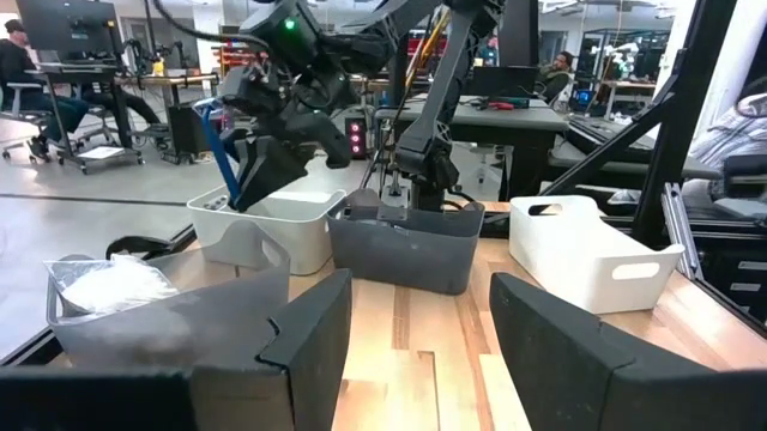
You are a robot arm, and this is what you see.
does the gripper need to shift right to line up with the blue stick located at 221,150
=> no
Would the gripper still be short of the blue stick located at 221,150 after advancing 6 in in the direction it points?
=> yes
